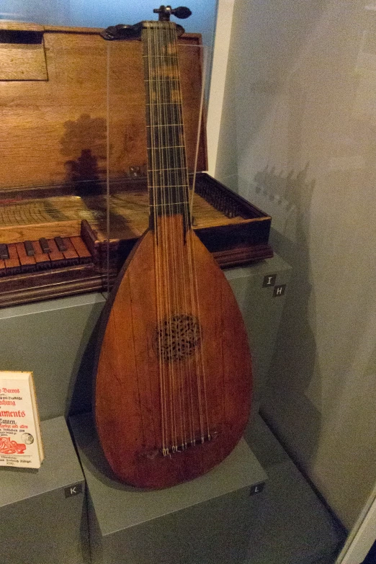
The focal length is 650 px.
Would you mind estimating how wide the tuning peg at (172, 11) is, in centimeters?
2 cm
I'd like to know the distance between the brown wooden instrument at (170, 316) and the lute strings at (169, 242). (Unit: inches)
5 in
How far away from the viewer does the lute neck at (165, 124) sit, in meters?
1.05 m
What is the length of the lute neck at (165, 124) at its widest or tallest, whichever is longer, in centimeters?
34 cm
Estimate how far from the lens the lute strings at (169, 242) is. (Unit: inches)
43 in
